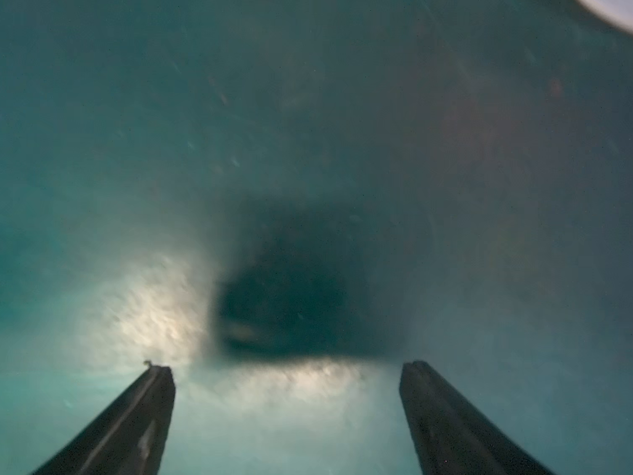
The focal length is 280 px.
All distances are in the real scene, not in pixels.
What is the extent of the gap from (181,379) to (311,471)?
71 mm

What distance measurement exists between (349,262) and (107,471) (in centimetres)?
10.0

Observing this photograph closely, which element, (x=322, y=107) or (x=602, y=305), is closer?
(x=322, y=107)

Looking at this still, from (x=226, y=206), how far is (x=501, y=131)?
12.4 centimetres

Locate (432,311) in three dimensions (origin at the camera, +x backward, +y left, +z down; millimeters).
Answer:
(-136, -51, 31)

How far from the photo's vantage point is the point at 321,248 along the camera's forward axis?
125mm

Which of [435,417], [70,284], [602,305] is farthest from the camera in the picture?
[602,305]

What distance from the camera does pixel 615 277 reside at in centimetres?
14.9

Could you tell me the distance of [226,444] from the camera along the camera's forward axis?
12.5 cm

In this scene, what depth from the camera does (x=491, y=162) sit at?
5.31 inches

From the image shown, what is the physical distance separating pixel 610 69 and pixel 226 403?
0.22m

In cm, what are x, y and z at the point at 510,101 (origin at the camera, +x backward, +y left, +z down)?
(-13.4, -8.4, -5.6)

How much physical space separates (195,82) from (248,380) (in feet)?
0.40

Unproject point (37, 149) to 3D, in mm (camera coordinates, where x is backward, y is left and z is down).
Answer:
(-100, 113, -33)

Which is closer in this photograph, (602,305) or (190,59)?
(190,59)

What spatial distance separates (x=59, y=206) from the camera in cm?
10.3

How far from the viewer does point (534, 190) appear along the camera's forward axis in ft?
0.46

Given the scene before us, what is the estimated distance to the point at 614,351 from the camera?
5.97 inches

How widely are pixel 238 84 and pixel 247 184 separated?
0.04 metres

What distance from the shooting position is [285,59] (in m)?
0.12

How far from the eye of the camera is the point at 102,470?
59mm

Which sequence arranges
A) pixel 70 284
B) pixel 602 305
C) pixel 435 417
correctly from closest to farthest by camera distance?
pixel 435 417, pixel 70 284, pixel 602 305

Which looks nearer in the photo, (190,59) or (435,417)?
(435,417)
